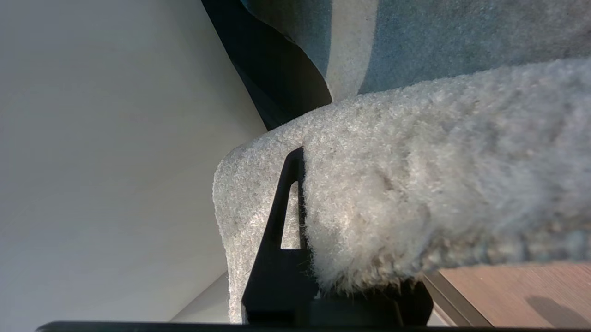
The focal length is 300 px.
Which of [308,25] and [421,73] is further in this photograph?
[308,25]

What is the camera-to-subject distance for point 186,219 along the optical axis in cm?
42.5

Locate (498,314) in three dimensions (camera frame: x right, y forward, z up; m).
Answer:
(0.361, 0.526, -0.260)

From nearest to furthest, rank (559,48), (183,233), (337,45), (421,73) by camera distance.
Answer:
(559,48) < (421,73) < (337,45) < (183,233)

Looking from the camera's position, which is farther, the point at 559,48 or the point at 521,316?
the point at 521,316

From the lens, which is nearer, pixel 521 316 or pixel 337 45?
pixel 337 45

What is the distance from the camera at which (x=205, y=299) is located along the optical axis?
2.418 ft

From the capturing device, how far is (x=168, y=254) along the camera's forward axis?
46.3cm

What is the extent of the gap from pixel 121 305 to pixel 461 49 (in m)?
0.566

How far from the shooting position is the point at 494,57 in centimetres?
19.9

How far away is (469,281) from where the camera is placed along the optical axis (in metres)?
0.534

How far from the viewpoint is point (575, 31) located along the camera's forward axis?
0.155m

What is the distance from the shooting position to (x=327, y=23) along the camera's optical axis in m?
0.329

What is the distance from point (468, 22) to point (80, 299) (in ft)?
1.680

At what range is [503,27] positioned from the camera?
0.182 metres

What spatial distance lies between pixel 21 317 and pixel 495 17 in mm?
516

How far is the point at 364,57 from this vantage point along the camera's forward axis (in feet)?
1.040

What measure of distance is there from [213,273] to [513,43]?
0.674 meters

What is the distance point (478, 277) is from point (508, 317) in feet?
0.301

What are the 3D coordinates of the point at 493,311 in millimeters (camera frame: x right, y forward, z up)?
(358, 535, -260)

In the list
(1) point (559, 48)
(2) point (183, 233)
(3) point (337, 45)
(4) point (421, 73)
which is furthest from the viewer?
(2) point (183, 233)

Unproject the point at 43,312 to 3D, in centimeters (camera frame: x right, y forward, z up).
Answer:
(-29.4, 34.7, -16.7)

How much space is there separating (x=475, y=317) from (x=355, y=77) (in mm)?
590
